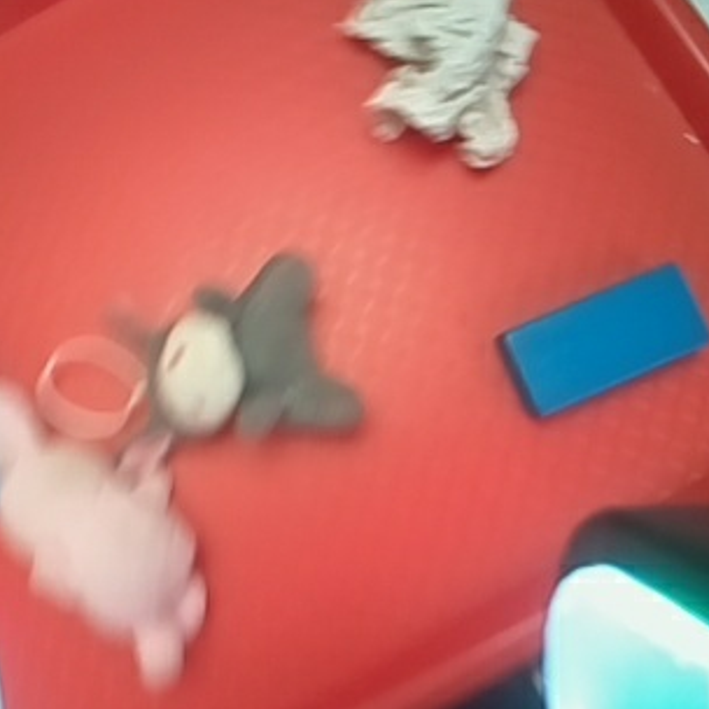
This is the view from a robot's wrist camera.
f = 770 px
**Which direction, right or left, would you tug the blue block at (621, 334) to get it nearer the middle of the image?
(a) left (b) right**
a

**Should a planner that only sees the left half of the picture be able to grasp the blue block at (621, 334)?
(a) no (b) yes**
a

